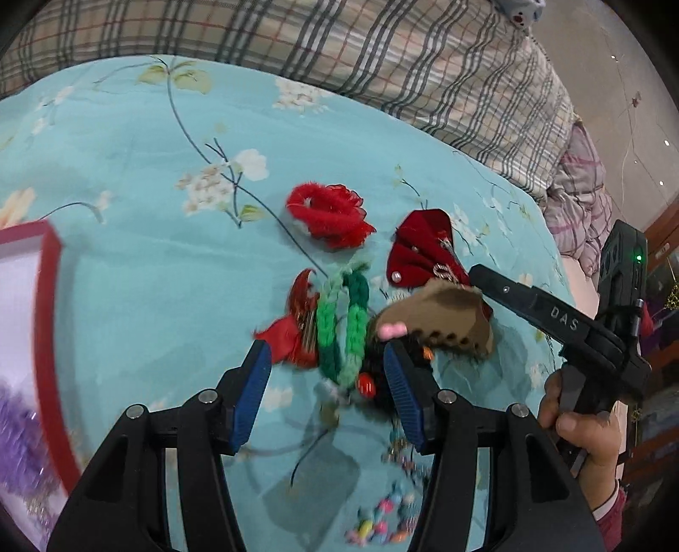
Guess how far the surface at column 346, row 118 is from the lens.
about 254 millimeters
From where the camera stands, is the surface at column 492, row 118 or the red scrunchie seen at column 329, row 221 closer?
the red scrunchie seen at column 329, row 221
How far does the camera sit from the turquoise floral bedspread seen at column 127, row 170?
about 147 millimeters
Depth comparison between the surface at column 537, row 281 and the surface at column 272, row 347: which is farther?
the surface at column 537, row 281
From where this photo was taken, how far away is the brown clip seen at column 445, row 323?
about 178 millimeters
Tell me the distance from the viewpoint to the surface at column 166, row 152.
about 163 millimeters
